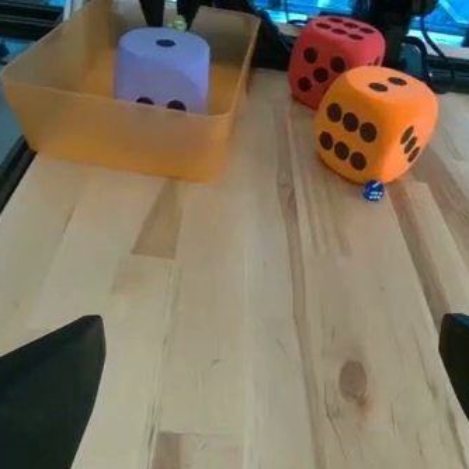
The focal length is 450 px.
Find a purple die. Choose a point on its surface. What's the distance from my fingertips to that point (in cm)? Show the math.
Where the fingertips would meet: pixel (283, 327), depth ≈ 10.9 cm
Purple die: pixel (160, 69), depth ≈ 36.6 cm
Ahead = object depth − fingertip depth = 36.6 − 10.9 = 25.7 cm
Right of the fingertips ≈ -7.5 cm
Down from the fingertips ≈ -16.5 cm
Distance = √(ahead² + right² + down²) = √(25.7² + (-7.5)² + (-16.5)²) = 31.4 cm
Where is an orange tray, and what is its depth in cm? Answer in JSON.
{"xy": [125, 129], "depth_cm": 36.1}
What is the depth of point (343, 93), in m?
0.387
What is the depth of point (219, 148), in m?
0.371
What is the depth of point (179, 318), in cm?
29.0
